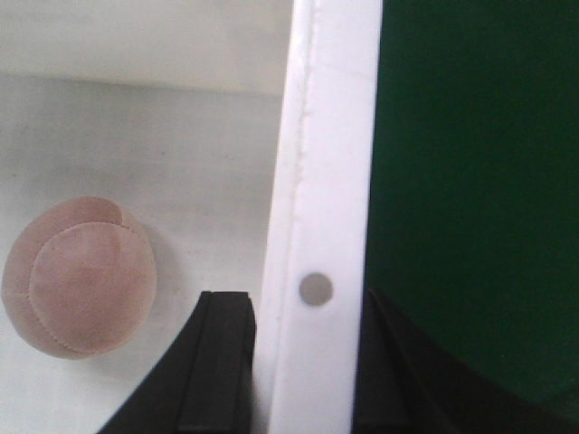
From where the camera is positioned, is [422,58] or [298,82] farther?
[422,58]

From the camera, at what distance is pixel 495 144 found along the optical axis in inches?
15.23

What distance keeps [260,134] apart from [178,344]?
221mm

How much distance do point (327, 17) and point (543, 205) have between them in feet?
1.15

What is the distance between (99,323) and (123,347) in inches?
2.33

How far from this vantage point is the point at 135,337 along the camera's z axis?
0.920 feet

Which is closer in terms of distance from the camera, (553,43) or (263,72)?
(263,72)

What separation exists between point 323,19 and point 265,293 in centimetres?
5.6

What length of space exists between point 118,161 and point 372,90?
0.805 ft

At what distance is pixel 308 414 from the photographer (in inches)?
2.98

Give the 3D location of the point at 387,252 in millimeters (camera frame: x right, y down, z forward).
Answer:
(79, 39, 365)

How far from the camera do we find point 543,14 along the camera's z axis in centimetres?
41.6

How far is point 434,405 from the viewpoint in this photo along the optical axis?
6.8 cm

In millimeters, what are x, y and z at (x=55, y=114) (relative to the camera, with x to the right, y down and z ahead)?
(-158, -61, 308)

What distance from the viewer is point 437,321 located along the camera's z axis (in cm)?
35.5

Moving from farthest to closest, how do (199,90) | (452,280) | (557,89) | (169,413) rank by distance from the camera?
(557,89) → (452,280) → (199,90) → (169,413)

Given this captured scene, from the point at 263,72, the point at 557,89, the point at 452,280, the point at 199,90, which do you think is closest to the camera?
the point at 263,72

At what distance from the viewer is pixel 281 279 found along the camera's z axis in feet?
0.27

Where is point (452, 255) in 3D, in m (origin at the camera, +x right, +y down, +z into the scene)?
(0.131, 0.041, 0.364)

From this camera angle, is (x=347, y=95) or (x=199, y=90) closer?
(x=347, y=95)

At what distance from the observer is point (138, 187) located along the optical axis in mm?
296

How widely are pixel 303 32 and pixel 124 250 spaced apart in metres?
0.18

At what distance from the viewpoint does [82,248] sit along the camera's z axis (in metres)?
0.23
